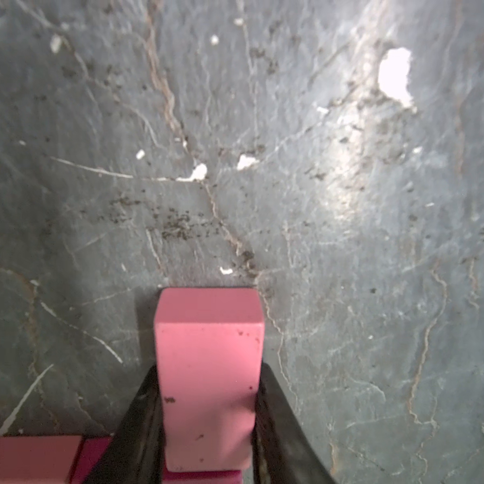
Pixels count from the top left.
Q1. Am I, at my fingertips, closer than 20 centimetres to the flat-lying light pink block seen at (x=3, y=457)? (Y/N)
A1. Y.

